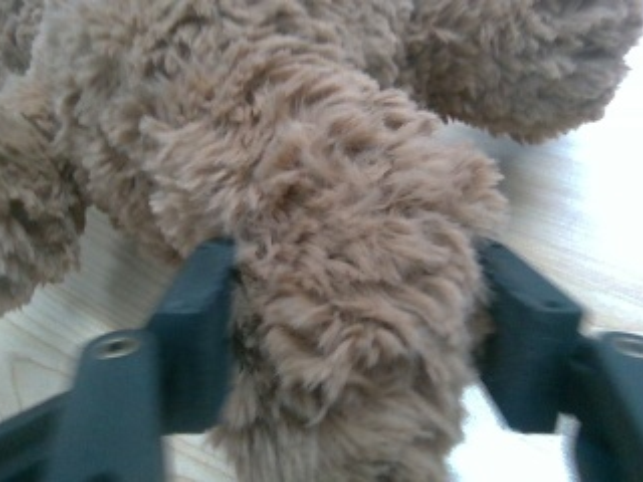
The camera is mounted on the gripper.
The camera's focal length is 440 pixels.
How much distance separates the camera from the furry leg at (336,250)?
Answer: 0.078 m
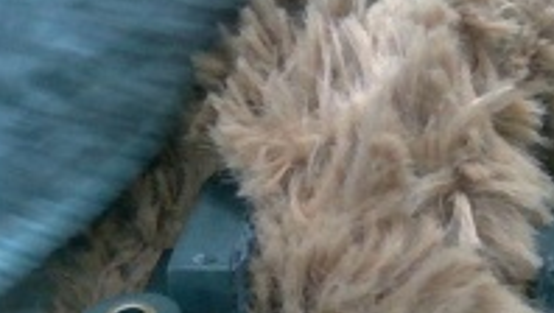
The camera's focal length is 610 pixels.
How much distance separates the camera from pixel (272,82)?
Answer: 0.086 m
